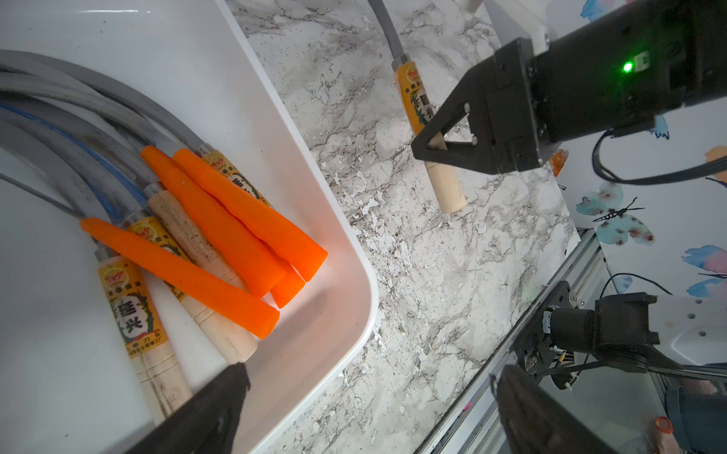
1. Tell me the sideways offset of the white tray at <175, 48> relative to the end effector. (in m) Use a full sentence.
The lateral move that lines the hand up with the white tray at <175, 48> is 0.180 metres left.
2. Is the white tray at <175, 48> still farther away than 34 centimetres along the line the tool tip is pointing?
nope
